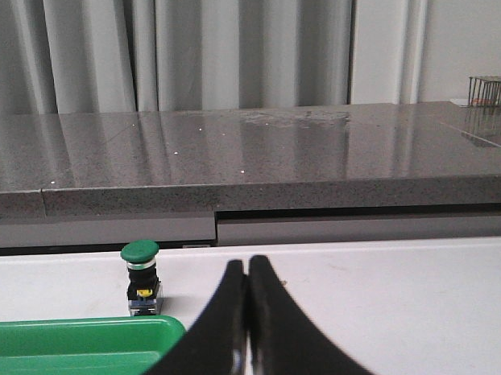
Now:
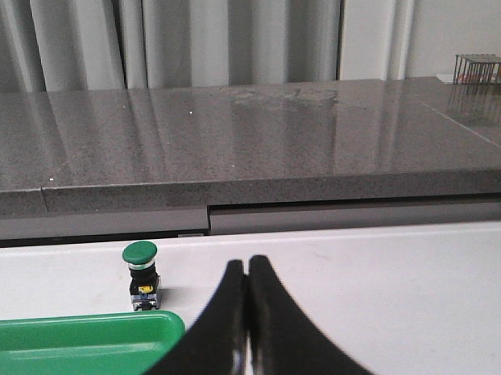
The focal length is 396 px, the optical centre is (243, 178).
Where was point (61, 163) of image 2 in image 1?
[64, 169]
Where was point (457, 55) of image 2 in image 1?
[471, 77]
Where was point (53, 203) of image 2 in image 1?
[53, 206]
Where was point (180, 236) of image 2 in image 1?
[184, 246]
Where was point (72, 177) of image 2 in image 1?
[75, 181]
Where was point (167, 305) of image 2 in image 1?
[167, 312]
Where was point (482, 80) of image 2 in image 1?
[497, 103]
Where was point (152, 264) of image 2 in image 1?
[153, 264]
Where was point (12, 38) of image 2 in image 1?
[27, 61]
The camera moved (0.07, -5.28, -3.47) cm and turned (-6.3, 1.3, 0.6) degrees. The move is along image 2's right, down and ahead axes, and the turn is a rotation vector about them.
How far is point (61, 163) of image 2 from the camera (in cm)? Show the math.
In image 1: (64, 169)
Lens distortion: small
Without the rotation = (64, 169) rotated by (6.3, -1.3, -0.6) degrees = (51, 127)
Disparity in y = 127 − 163 = -36 px
Pixels from centre = 127 − 178 = -51 px
Depth = (focal length × move down − pixels from centre × move ahead) / disparity = (396 × (-5.28) − (-51) × (-3.47)) / (-36) = (-2090.88 − 176.97) / (-36) = -2267.85 / (-36) = 63.0 cm
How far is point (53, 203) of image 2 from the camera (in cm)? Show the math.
In image 1: (53, 206)
Lens distortion: small
Without the rotation = (53, 206) rotated by (6.3, -1.3, -0.6) degrees = (42, 165)
Disparity in y = 165 − 203 = -38 px
Pixels from centre = 165 − 178 = -13 px
Depth = (focal length × move down − pixels from centre × move ahead) / disparity = (396 × (-5.28) − (-13) × (-3.47)) / (-38) = (-2090.88 − 45.11) / (-38) = -2135.99 / (-38) = 56.2 cm
